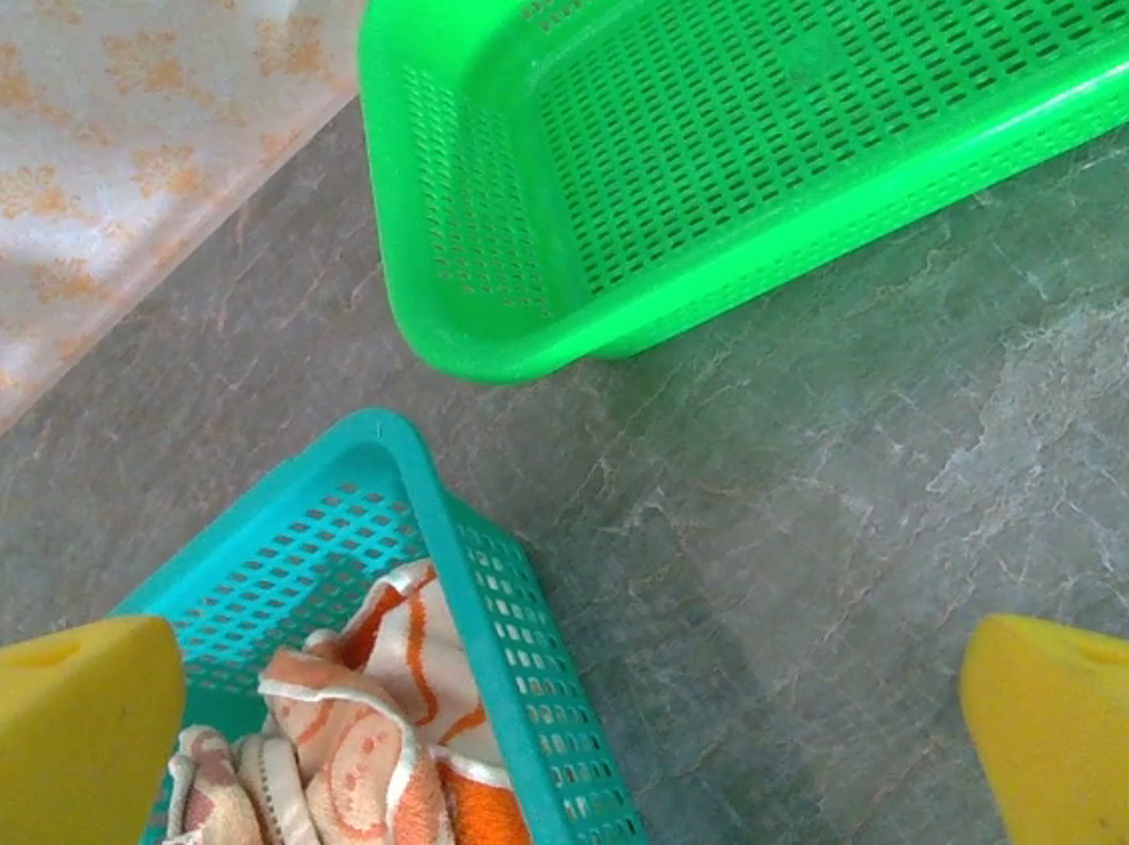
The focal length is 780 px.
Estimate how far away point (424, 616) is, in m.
0.347
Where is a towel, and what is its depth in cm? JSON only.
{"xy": [372, 750], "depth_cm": 30.7}
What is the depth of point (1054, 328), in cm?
27.9
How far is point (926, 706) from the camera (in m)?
0.268
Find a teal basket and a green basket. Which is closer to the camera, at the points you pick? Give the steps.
Teal basket: pixel (284, 566), depth ≈ 34.3 cm
Green basket: pixel (648, 100), depth ≈ 40.3 cm
Depths: 34.3 < 40.3
Closer: teal basket
